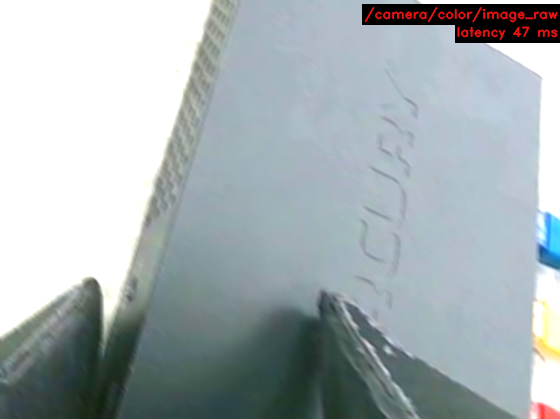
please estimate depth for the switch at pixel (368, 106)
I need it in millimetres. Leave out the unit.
177
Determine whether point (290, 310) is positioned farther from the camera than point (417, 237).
no
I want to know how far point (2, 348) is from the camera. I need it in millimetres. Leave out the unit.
104
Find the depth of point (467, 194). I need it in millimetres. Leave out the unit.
185
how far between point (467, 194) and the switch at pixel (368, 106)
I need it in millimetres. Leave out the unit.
34
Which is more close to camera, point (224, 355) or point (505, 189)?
point (224, 355)
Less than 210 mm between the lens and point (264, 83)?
yes
